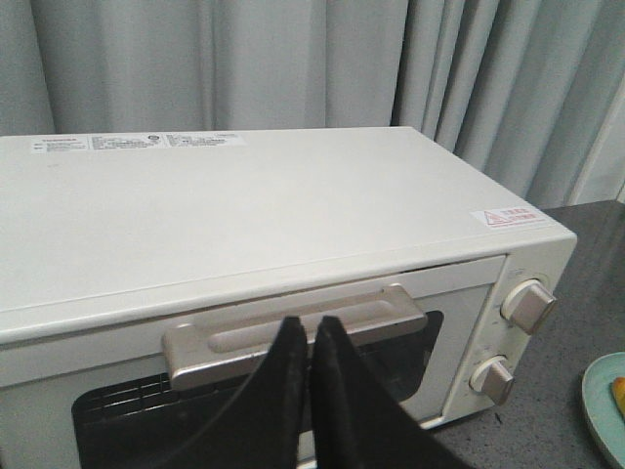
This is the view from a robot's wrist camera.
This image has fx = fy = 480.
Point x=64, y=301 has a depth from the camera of 20.7 centimeters.
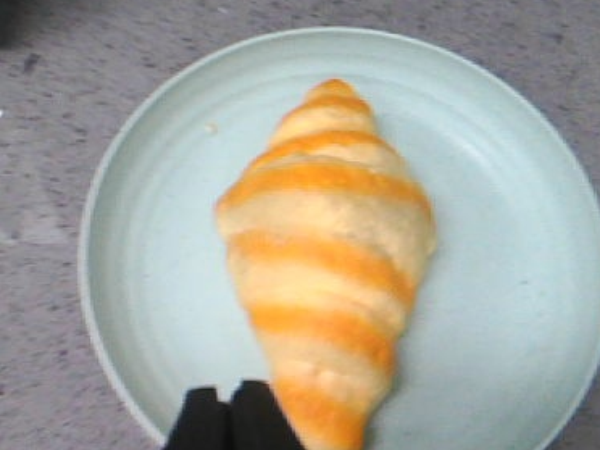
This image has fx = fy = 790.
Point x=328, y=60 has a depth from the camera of 35.3 centimeters.
